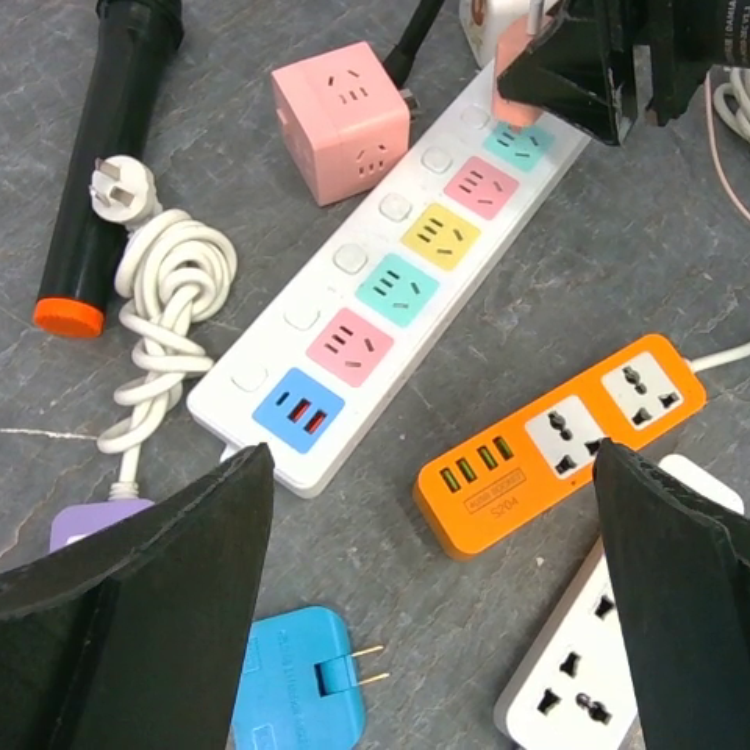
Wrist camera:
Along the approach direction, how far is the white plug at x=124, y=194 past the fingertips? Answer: About 21.3 centimetres along the axis.
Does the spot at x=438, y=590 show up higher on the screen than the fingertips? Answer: No.
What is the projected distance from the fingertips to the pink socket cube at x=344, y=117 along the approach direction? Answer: Around 26.0 centimetres forward.
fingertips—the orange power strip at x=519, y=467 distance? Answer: 19.0 centimetres away.
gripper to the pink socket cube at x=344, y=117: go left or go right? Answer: For the pink socket cube at x=344, y=117, it's left.
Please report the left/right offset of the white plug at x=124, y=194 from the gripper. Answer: Maybe 16.2 centimetres left.
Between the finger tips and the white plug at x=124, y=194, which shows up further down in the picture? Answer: The finger tips are further down in the picture.
